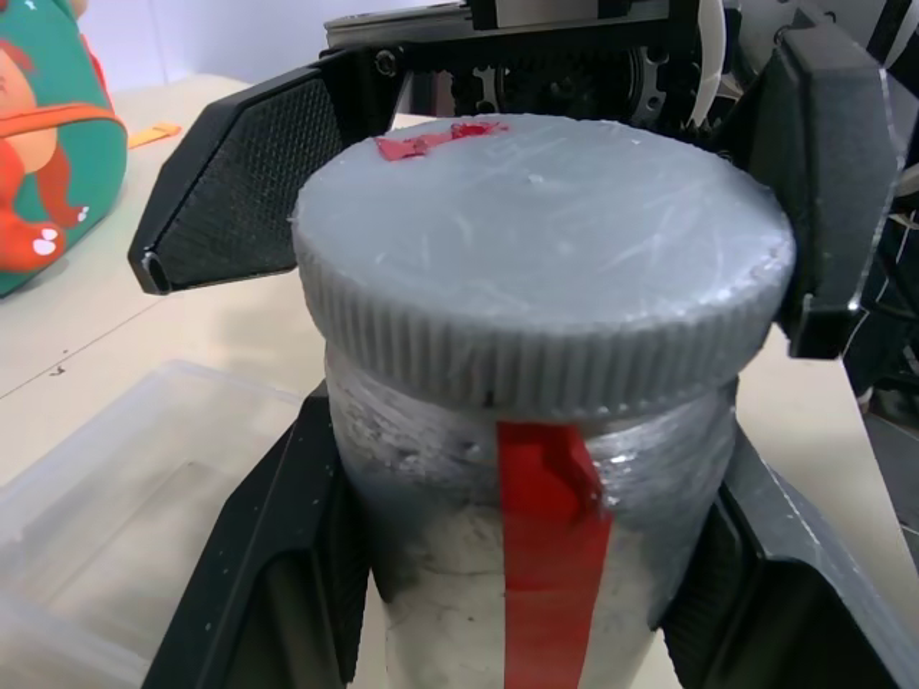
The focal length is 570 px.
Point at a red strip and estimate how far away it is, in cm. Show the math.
Pixel: (394, 150)
Edge pixels: (380, 150), (506, 127)
Apparent size = √((506 - 380)² + (150 - 127)²) = 128 px
Actual size ≈ 1.6 cm
Distance = focal length × actual size / apparent size = 570 × 1.6 / 128 = 7.1 cm
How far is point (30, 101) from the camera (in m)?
0.303
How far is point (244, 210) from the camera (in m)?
0.079
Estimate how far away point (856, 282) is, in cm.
5.6
